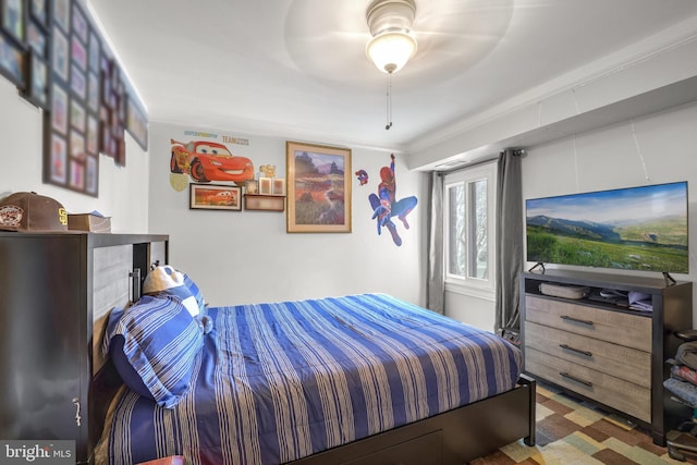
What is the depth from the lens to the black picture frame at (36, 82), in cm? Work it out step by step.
Edge pixels: (29, 48), (42, 109)
Physical size across the line of sight ~ 25.1 cm
Size in the image = sqrt((42 - 29)**2 + (109 - 48)**2) = 62 px
Focal length ~ 300 px
Distance from the camera = focal length * physical size / size in the image = 300 * 25.1 / 62 = 121.5 cm
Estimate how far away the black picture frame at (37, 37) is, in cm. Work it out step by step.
Edge pixels: (28, 21), (44, 57)
Physical size across the line of sight ~ 16.1 cm
Size in the image = sqrt((44 - 28)**2 + (57 - 21)**2) = 39 px
Distance from the camera = focal length * physical size / size in the image = 300 * 16.1 / 39 = 123.8 cm
